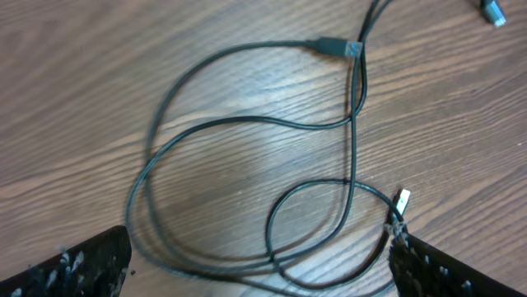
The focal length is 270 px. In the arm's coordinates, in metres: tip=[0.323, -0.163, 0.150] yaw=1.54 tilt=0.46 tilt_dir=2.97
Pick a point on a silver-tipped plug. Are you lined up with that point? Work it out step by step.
Silver-tipped plug: pixel (491, 13)
Going straight down, the gripper lands at: (252, 184)
Error right in the image ≈ 0.231 m
Error up in the image ≈ 0.167 m
Image right, in the arm's axes = (cos(yaw), sin(yaw)) = (cos(1.54), sin(1.54)) = (0.031, 1.000)
Image up, in the arm's axes = (-sin(yaw), cos(yaw)) = (-1.000, 0.031)
Move = error right * image right + error up * image up = 0.231 * (0.031, 1.000) + 0.167 * (-1.000, 0.031) = (-0.160, 0.236) m
Target = tip + move = (0.323, -0.163) + (-0.160, 0.236) = (0.163, 0.073) m
Distance to move = sqrt((-0.160)^2 + 0.236^2) = 0.285 m
Lined up (within 0.02 m)? 0.285 >= 0.02, so no
